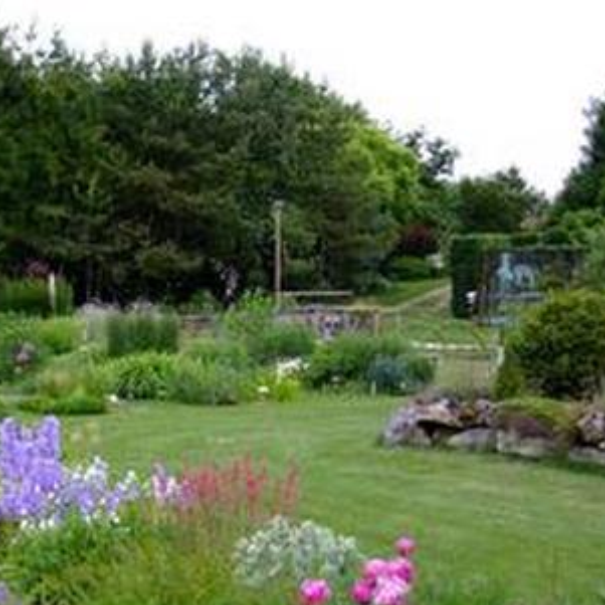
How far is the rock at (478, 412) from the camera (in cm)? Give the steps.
Edge pixels: (462, 412), (495, 412)
Physical span ≈ 26.6 cm
Span in pixels = 495 - 462 = 33 px
Focal length ≈ 1380 px
Depth = focal length × physical span / span in pixels = 1380 × 26.6 / 33 = 1112.4 cm
